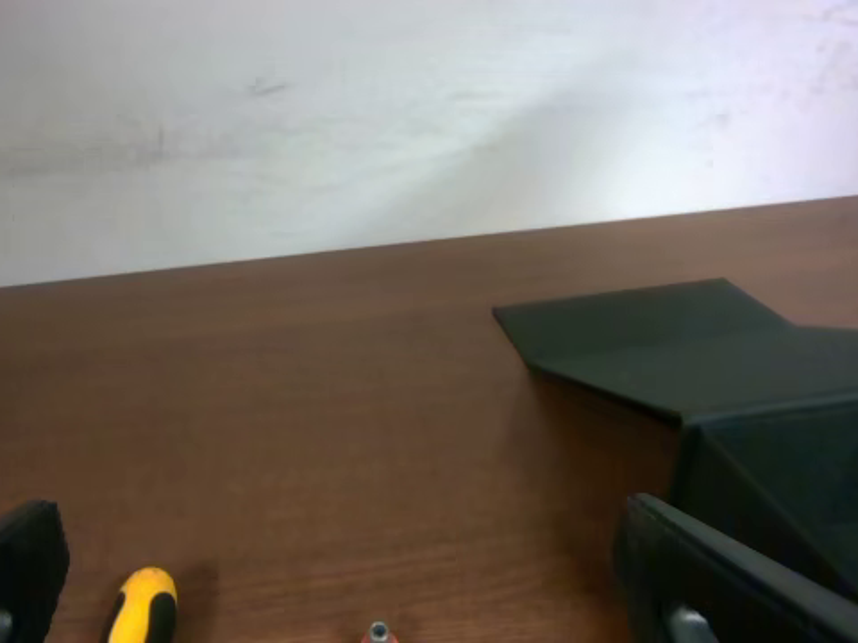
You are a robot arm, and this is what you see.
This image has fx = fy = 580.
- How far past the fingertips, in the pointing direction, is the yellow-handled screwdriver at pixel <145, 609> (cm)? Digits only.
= 9.1
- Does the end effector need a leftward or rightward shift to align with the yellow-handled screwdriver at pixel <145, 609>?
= left
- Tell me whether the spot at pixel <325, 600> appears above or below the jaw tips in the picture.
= below
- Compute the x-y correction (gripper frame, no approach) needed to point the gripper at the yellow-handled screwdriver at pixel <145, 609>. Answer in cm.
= left by 8.1, down by 14.0
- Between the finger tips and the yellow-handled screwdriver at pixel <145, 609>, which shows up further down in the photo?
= the yellow-handled screwdriver at pixel <145, 609>
